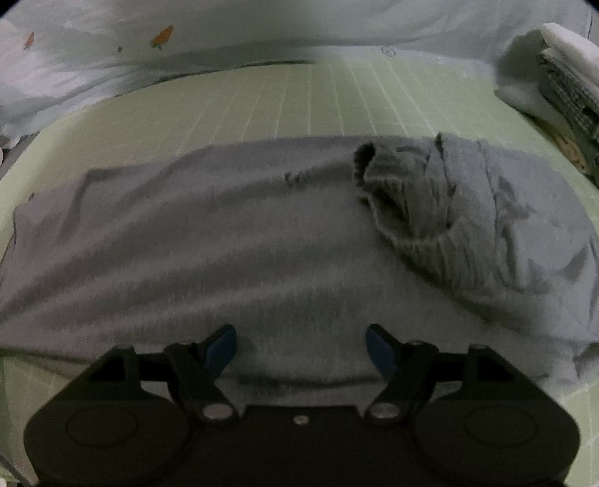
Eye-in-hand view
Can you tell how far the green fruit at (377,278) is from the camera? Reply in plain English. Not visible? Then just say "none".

none

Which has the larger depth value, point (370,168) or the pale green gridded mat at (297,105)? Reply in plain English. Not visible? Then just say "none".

The pale green gridded mat at (297,105) is the more distant one.

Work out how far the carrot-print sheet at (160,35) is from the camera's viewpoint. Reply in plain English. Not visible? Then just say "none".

I'd estimate 39.6cm.

